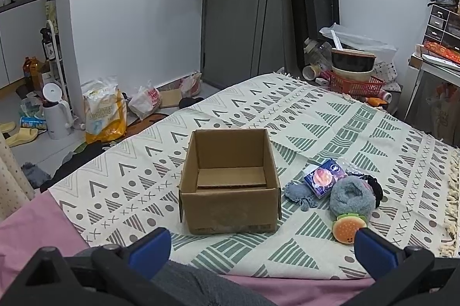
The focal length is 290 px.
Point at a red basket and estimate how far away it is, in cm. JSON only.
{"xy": [356, 86], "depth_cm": 96.5}
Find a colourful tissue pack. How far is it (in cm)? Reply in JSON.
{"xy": [324, 178], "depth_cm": 56.1}
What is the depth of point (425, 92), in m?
1.153
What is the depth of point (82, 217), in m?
0.483
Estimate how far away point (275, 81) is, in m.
1.003
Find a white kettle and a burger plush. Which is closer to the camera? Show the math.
White kettle: at (54, 111), depth ≈ 126.5 cm
Burger plush: at (349, 225), depth ≈ 47.5 cm
Comparison: 47.5 < 126.5
Closer to the camera: burger plush
